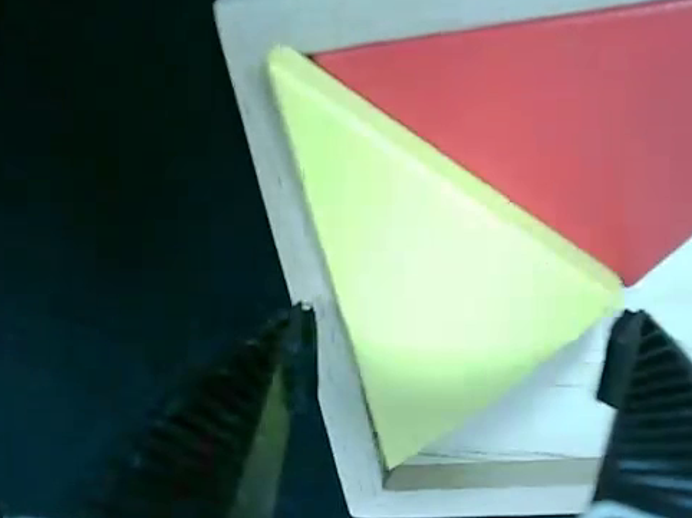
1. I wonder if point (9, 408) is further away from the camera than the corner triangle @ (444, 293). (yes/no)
yes
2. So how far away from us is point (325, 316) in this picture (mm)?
137 mm
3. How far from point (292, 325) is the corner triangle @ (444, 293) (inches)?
1.2 in
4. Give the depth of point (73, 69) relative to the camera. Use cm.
11.8 cm
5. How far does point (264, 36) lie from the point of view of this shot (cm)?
10.8 cm
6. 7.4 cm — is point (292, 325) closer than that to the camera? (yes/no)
no
